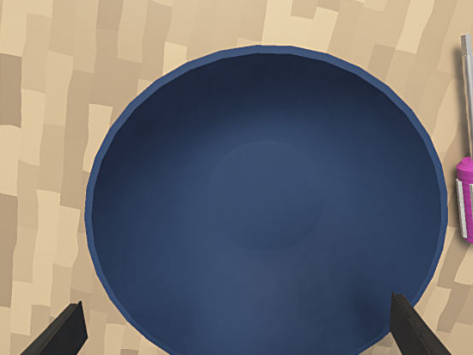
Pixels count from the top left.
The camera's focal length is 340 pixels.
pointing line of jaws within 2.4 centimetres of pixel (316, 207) nope
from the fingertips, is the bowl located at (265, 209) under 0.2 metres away yep
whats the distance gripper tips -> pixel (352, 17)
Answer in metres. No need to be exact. 0.15 metres
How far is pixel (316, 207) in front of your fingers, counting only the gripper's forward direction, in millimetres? 85 millimetres
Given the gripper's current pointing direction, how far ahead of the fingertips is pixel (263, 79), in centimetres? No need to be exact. 6 centimetres
